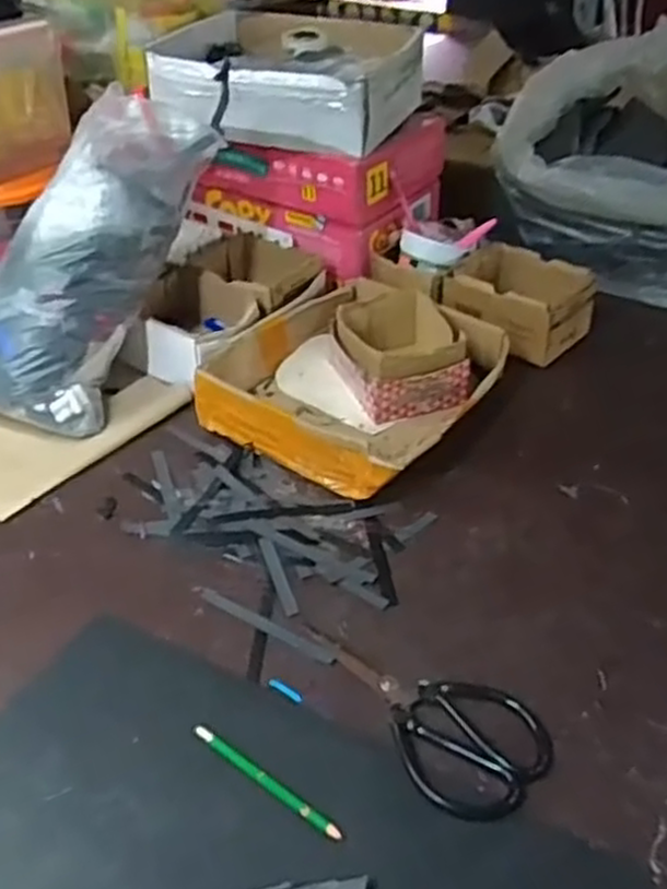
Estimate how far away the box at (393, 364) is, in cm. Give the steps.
Edge pixels: (332, 358), (469, 358)
True span across the view: about 16.4 cm
Apparent span = 469 - 332 = 137 px
Focal length: about 830 px
Distance from the camera = focal length * true span / apparent span = 830 * 16.4 / 137 = 99.4 cm
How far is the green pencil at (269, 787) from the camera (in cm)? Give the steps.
Edge pixels: (194, 726), (343, 839)
True span across the view: about 13.5 cm
Apparent span = sqrt((343 - 194)^2 + (839 - 726)^2) = 187 px
Distance from the camera = focal length * true span / apparent span = 830 * 13.5 / 187 = 59.9 cm
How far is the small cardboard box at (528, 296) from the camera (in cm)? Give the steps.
Edge pixels: (443, 280), (590, 328)
True span across the view: about 20.2 cm
Apparent span = sqrt((590 - 443)^2 + (328 - 280)^2) = 155 px
Distance from the camera = focal length * true span / apparent span = 830 * 20.2 / 155 = 108.2 cm
